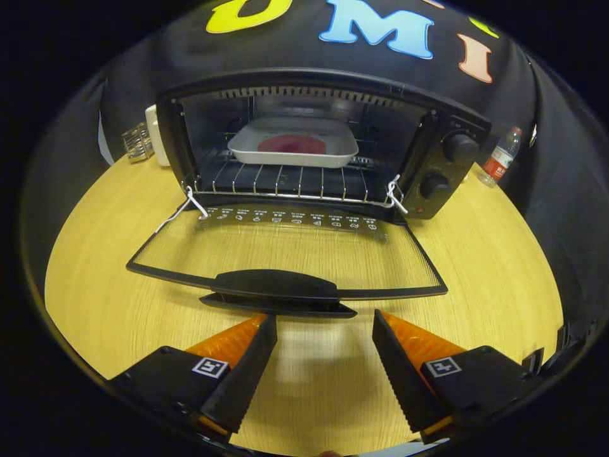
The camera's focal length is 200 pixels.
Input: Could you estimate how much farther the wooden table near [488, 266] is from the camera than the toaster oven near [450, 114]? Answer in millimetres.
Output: 83
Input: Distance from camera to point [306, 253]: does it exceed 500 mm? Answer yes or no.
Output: No.
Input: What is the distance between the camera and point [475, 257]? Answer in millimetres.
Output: 218
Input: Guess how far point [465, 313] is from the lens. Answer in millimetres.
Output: 157
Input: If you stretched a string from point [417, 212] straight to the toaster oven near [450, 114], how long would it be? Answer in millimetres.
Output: 149
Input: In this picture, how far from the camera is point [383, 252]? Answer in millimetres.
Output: 223
